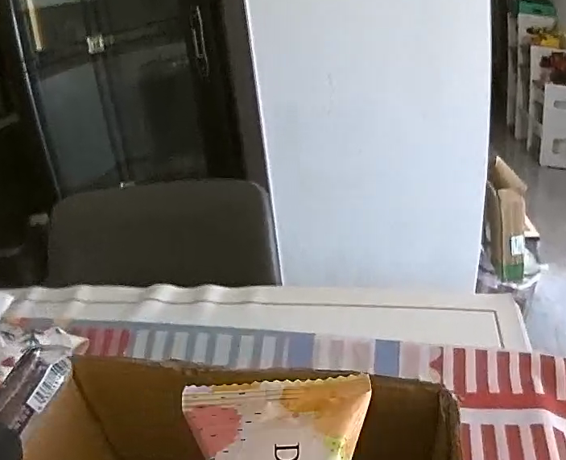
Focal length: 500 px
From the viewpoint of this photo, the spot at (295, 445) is 10 cm away.
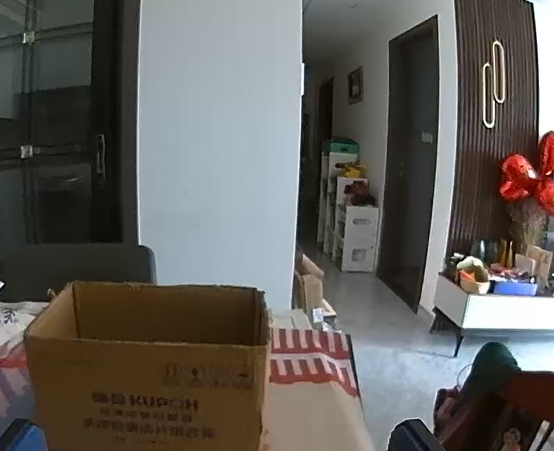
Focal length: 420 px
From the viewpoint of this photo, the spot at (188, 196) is 153 cm away.
